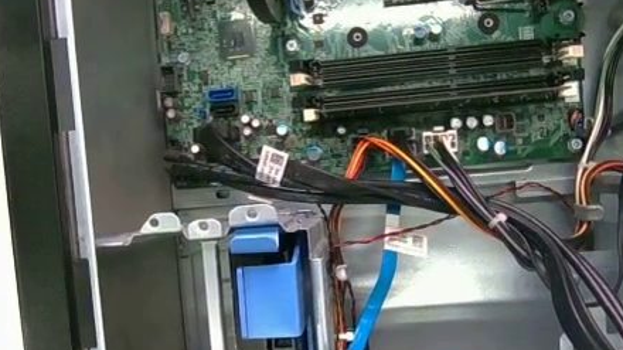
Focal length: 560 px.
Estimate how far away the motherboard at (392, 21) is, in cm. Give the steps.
Physical span: about 24.9 cm
Edge pixels: (157, 21), (582, 21)
Apparent span = 582 - 157 = 425 px
Depth = focal length * physical span / apparent span = 560 * 24.9 / 425 = 32.8 cm
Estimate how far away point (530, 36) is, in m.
0.322
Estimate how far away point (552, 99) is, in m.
0.319
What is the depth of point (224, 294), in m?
0.212
